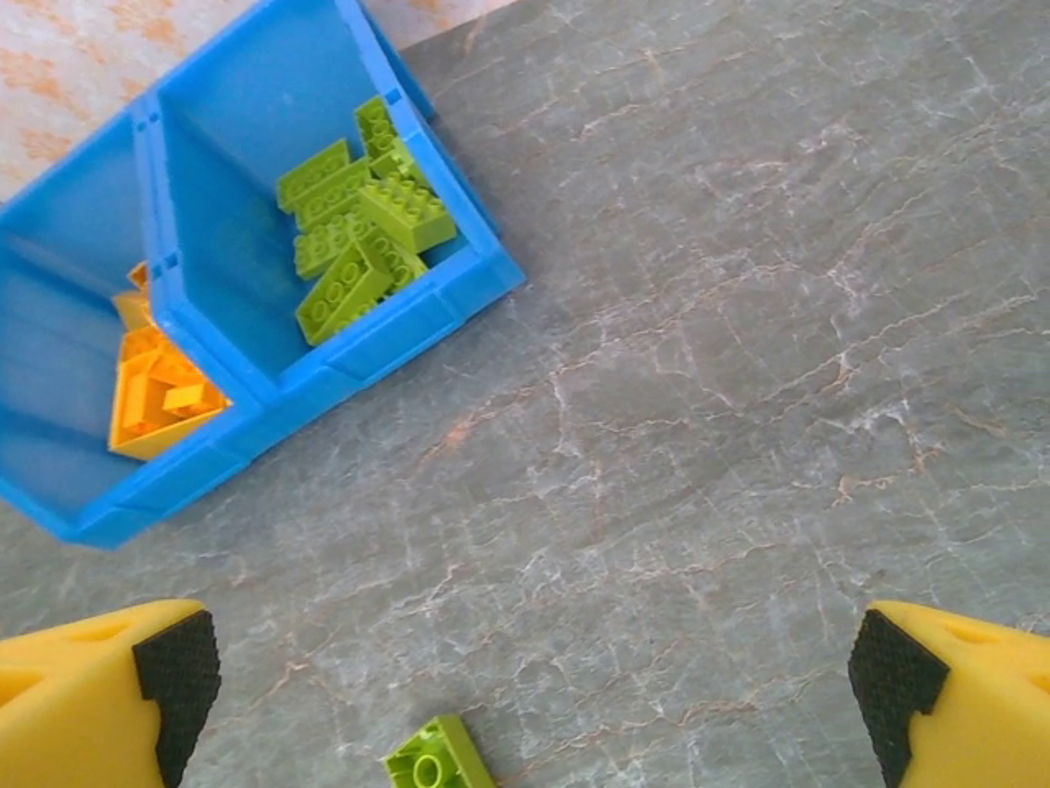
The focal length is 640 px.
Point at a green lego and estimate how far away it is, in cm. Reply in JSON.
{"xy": [304, 181], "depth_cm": 47.3}
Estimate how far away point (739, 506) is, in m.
0.28
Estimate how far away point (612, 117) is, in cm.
39.8
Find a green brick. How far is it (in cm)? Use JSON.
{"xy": [337, 197], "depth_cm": 44.8}
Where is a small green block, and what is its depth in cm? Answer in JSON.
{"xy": [414, 217], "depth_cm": 38.2}
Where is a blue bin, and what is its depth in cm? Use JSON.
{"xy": [169, 187], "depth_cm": 35.9}
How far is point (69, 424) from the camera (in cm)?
40.4
